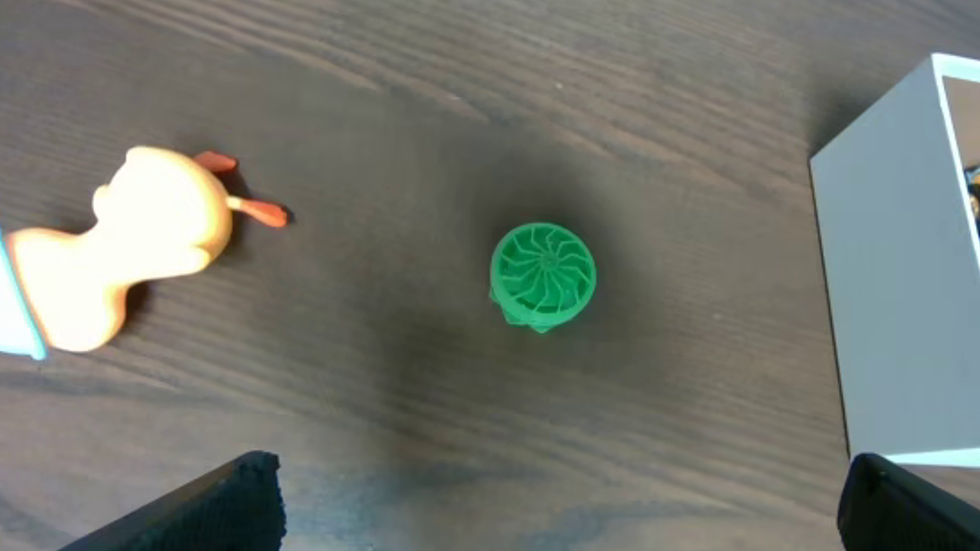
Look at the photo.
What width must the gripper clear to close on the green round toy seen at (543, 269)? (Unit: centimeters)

Probably around 5.1 centimeters.

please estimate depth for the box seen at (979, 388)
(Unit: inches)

Close to 9.1 inches.

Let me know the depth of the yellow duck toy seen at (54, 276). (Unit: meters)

Estimated at 0.226 meters.

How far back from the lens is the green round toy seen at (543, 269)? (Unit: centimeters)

28.2 centimeters from the camera.

